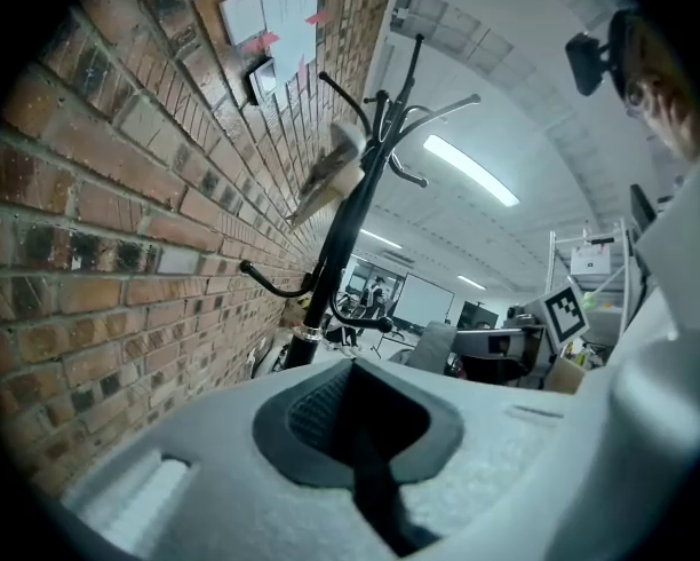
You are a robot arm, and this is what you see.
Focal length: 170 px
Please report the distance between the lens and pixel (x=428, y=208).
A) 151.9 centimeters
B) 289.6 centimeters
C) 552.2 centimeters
B)
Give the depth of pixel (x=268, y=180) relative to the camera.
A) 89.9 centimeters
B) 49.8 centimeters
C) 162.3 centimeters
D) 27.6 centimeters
B)
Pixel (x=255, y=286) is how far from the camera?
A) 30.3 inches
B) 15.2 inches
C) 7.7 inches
A)
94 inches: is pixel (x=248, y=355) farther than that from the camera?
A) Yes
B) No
B)
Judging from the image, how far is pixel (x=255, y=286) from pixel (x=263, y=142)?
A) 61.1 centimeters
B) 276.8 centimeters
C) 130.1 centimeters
A)
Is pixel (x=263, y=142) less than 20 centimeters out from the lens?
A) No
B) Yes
A)
